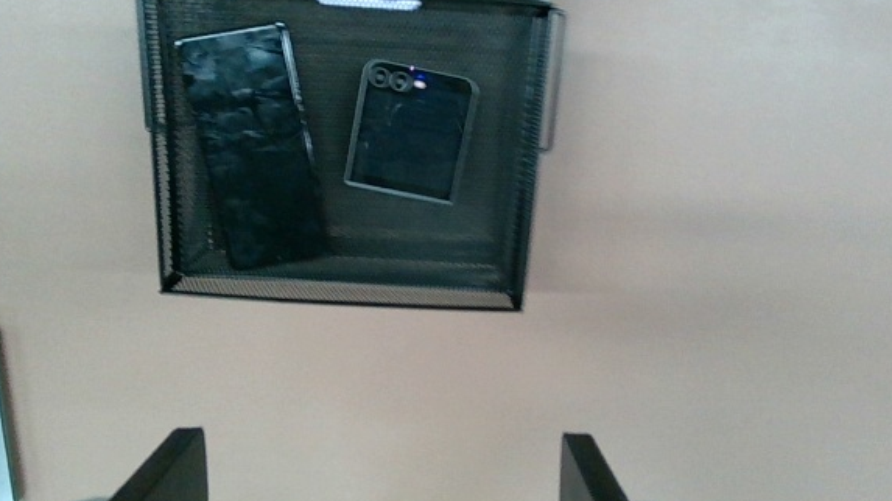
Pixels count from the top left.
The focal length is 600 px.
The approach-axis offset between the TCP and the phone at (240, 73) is 0.243 meters.
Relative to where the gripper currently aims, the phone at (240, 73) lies 0.109 meters to the left and 0.133 meters up.
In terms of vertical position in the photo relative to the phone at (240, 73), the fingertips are further down.
